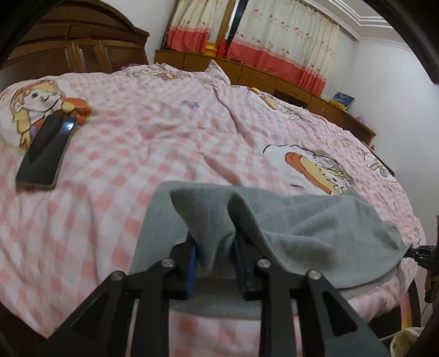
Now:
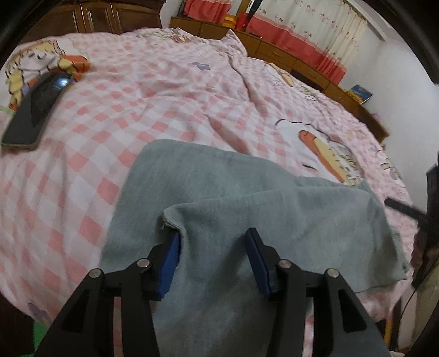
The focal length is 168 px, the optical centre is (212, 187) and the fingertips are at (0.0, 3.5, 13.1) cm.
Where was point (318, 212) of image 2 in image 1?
[306, 223]
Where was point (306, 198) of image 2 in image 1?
[294, 213]
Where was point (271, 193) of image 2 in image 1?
[262, 215]
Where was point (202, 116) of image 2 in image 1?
[198, 154]
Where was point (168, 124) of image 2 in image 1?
[171, 165]
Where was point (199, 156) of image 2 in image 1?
[202, 193]
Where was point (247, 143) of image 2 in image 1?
[239, 175]
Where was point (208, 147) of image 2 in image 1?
[209, 184]
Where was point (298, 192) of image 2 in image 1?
[287, 210]
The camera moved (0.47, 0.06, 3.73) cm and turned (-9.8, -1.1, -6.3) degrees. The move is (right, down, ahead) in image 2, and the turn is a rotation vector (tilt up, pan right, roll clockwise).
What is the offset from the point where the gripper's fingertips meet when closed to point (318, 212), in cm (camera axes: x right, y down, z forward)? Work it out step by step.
Match in image 1: (306, 223)
Lens distortion: too large to triangulate
Depth by eye ≈ 14.3 cm
Right of the camera ≈ 10.7 cm
Down from the camera ≈ 2.5 cm
Offset = (right, down, depth) - fingertips = (10.7, 2.5, 14.3) - (0.0, 3.5, 13.1) = (10.7, -1.0, 1.2) cm
If I closed now, would that point be between the fingertips? no
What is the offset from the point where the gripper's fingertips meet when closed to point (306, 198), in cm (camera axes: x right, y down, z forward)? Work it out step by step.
Match in image 1: (294, 213)
Lens distortion: too large to triangulate
Depth by eye ≈ 14.8 cm
Right of the camera ≈ 9.3 cm
Down from the camera ≈ 1.1 cm
Offset = (right, down, depth) - fingertips = (9.3, 1.1, 14.8) - (0.0, 3.5, 13.1) = (9.3, -2.4, 1.7) cm
If I closed now, would that point be between the fingertips? no
